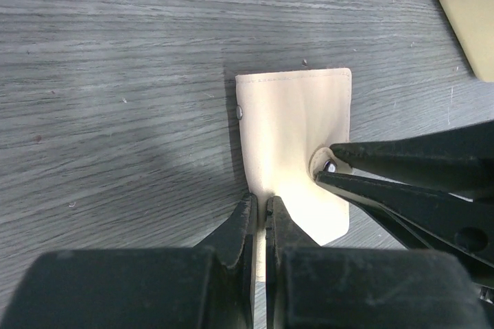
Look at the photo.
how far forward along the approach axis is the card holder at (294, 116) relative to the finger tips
3.0 cm
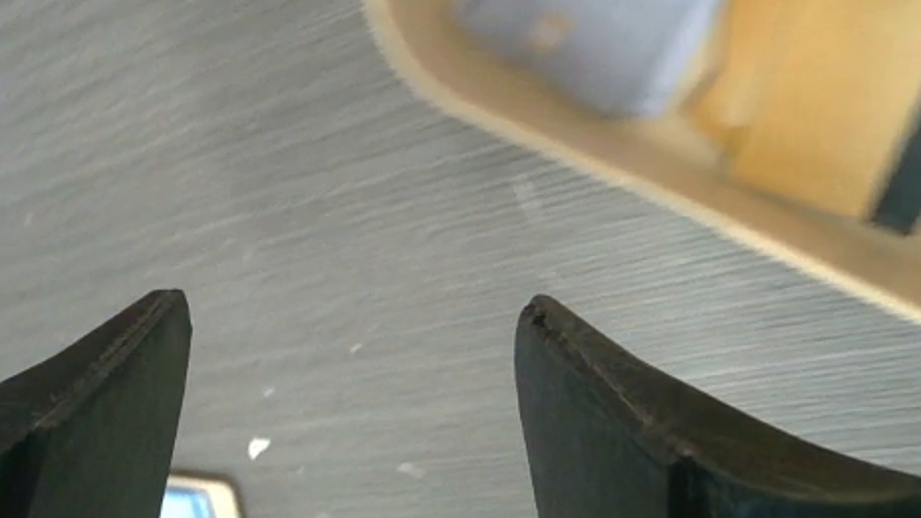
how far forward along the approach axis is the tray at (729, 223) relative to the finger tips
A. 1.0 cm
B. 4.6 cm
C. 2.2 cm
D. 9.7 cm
B.
